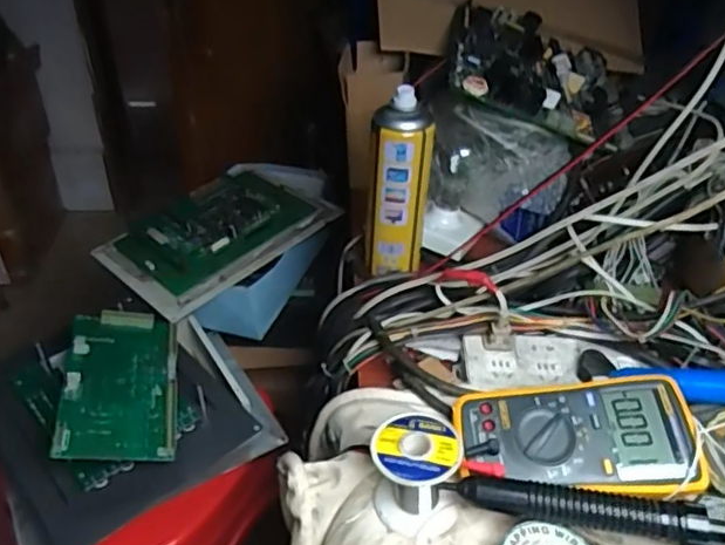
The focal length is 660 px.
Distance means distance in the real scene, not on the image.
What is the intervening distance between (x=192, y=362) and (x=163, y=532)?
7.52 inches

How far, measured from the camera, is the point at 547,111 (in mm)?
755

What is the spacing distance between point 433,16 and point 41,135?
1007 mm

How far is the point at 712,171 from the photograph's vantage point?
648 millimetres

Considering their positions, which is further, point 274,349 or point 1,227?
point 1,227

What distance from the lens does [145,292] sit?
2.835 ft

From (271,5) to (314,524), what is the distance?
99.5cm

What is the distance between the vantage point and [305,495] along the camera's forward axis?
0.528 m

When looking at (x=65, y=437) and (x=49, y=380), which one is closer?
(x=65, y=437)

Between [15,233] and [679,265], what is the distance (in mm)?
1440

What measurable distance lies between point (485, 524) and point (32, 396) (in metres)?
0.535

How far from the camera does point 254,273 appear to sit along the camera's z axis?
88.9cm

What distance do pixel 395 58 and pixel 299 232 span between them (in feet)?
0.893

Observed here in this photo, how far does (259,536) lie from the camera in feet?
3.097

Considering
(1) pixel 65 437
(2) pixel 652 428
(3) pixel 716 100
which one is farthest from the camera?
(3) pixel 716 100

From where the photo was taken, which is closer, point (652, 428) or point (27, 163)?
point (652, 428)

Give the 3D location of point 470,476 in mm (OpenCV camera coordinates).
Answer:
(79, 150, 501)

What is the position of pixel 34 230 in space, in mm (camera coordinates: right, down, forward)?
(-798, -104, 1569)

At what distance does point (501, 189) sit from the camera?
77.3 cm

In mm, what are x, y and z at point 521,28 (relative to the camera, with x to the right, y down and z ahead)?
(208, -320, 861)

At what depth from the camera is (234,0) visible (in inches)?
47.70

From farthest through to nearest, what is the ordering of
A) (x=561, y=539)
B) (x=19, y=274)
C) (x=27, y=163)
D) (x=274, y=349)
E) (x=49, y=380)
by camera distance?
(x=19, y=274)
(x=27, y=163)
(x=274, y=349)
(x=49, y=380)
(x=561, y=539)

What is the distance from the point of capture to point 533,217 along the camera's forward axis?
0.773 m
